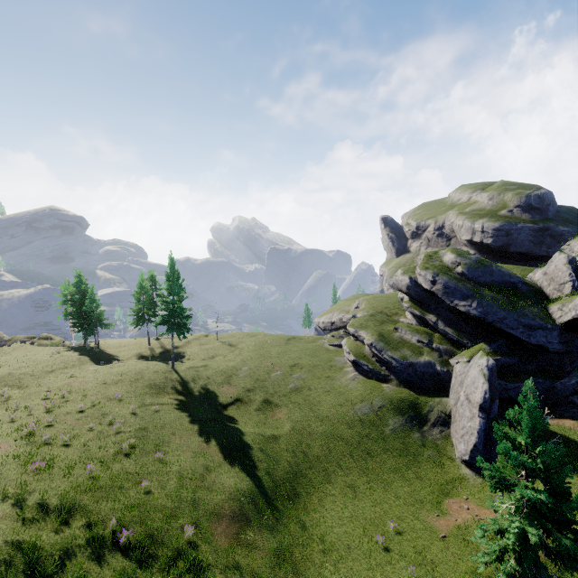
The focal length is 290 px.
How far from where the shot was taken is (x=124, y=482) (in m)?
18.2

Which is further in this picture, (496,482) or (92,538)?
(92,538)

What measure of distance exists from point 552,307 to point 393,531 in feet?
80.7

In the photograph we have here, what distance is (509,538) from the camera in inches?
436

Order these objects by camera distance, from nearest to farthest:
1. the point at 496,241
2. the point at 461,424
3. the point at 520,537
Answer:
1. the point at 520,537
2. the point at 461,424
3. the point at 496,241

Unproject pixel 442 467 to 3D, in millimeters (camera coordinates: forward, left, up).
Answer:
(24266, -12853, -14976)

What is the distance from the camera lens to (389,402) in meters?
30.6

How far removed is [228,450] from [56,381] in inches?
890

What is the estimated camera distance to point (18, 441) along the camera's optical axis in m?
20.6

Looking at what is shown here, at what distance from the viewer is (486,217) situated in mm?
51031

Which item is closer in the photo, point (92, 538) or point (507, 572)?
point (507, 572)

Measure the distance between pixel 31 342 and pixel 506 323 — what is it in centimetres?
7445

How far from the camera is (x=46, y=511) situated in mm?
14617

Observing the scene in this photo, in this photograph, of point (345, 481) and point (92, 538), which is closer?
point (92, 538)

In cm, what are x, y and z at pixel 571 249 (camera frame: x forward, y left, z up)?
(3438, -3357, 467)

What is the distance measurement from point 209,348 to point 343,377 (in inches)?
983

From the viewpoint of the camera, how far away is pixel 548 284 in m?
30.0

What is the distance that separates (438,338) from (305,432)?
61.4ft

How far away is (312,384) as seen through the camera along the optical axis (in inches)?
1426

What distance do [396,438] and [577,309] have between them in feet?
62.6

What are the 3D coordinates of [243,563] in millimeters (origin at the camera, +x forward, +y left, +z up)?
(16047, 2532, -15219)

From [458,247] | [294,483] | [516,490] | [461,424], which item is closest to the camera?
[516,490]

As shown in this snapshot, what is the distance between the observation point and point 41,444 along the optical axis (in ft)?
65.8
